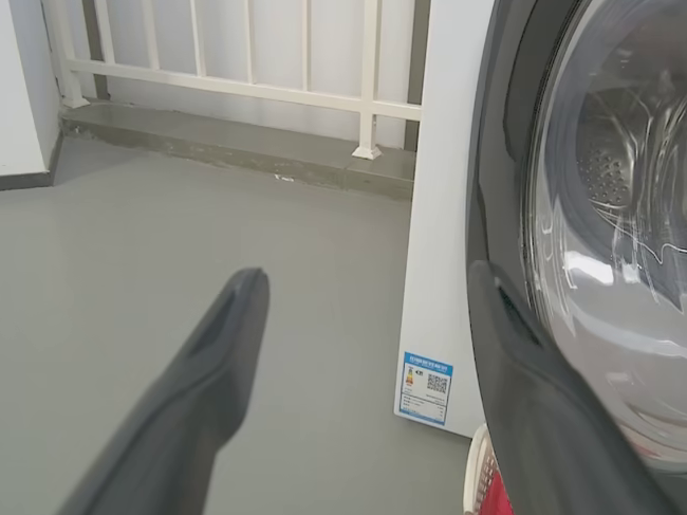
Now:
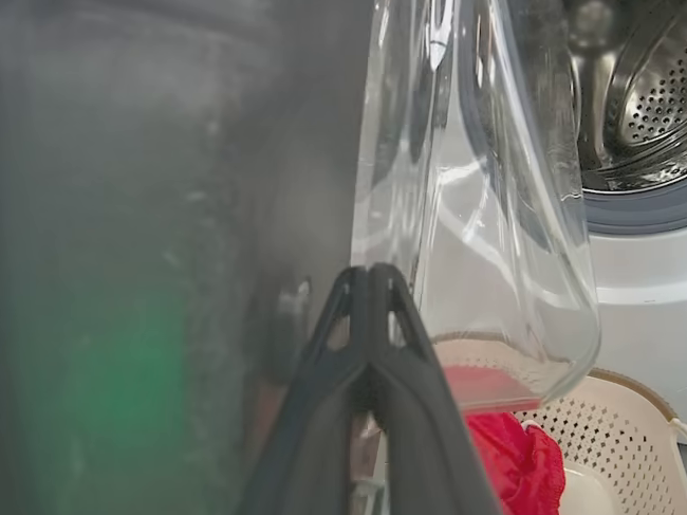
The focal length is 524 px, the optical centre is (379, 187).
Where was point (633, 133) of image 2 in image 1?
out of view
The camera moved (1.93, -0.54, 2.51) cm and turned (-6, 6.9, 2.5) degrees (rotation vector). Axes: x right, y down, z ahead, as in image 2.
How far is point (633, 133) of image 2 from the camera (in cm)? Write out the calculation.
Same point in image 1: out of view, so can't triangulate
Depth by eye ≈ 76.2 cm
